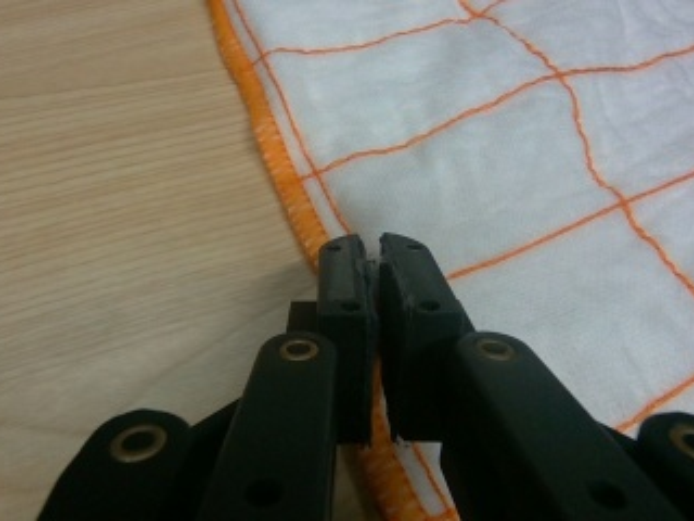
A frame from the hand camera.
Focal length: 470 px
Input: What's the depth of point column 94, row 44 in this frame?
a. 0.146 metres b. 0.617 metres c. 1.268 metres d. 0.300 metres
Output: a
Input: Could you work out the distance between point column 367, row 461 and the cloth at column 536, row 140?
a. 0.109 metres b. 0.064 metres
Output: a
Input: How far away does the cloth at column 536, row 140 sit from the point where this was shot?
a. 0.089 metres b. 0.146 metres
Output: b
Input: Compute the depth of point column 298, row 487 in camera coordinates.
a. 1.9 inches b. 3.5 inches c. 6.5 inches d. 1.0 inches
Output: a
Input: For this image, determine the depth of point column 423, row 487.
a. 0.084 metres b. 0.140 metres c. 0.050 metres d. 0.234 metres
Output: a
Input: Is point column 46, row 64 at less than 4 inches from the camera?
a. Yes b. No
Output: b
